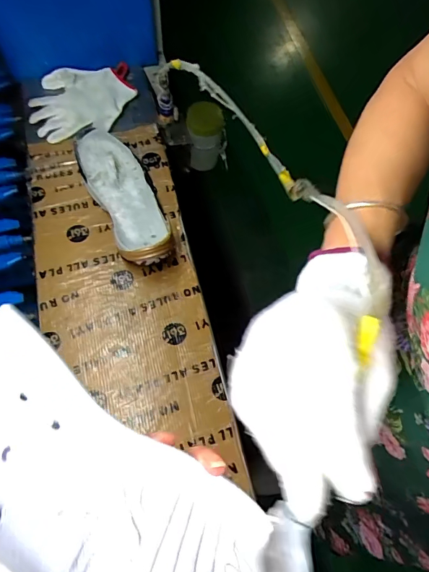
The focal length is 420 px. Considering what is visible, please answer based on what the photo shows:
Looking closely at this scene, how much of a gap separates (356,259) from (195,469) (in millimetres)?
169

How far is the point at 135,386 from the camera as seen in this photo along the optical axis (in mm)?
558

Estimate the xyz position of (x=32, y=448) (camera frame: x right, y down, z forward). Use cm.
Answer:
(-8.2, 7.3, 18.8)

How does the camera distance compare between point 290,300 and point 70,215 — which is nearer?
point 290,300

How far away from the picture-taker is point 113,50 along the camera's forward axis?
93.2 centimetres

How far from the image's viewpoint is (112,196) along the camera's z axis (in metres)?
0.655

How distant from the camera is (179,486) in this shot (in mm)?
231

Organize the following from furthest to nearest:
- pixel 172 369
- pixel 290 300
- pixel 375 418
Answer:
1. pixel 172 369
2. pixel 290 300
3. pixel 375 418

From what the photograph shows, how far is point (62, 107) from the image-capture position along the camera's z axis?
786mm

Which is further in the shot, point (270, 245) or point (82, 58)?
point (270, 245)

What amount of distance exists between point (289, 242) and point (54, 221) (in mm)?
1169

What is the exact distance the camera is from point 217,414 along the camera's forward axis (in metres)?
0.549

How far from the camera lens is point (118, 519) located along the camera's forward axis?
20.1cm

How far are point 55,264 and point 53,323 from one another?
0.097 m

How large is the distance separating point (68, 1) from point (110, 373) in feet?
2.194

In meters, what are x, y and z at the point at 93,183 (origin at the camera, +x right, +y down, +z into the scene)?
(-0.195, -0.165, 0.674)

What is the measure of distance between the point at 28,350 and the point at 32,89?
79.1 centimetres

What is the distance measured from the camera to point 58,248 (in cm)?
65.0

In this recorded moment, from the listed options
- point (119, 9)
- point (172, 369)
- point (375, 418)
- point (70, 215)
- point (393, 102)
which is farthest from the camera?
point (119, 9)

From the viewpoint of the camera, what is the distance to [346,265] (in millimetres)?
286

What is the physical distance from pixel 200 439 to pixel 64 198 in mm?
441

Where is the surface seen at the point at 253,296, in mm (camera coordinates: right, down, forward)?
(164, 44, 1735)
